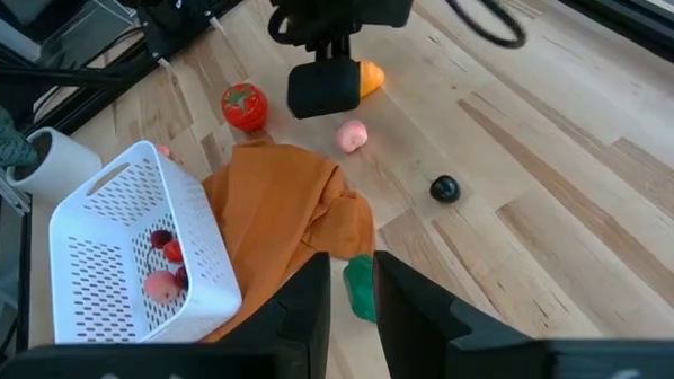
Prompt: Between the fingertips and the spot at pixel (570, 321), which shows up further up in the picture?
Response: In the picture, the fingertips appear further up.

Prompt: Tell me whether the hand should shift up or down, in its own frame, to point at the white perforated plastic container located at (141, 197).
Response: Move down.

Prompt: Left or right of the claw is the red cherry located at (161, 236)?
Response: Looks like left.

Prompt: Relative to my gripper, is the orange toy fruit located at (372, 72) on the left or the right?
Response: Looks like right.

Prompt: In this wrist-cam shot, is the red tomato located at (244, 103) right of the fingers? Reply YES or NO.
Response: NO.

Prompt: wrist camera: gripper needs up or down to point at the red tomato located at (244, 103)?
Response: It's up.

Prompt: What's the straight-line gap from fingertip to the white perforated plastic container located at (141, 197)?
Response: 38.2cm from the fingertips.

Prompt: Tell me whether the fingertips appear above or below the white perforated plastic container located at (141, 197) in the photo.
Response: In the photo, the fingertips are below the white perforated plastic container located at (141, 197).

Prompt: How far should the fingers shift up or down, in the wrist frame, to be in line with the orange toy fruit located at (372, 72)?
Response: Go 4.9cm up.

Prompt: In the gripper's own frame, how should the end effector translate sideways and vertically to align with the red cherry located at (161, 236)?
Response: It's 18.9cm left and 12.2cm down in the gripper's frame.

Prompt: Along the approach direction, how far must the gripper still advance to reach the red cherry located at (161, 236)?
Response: The red cherry located at (161, 236): 27.1cm.

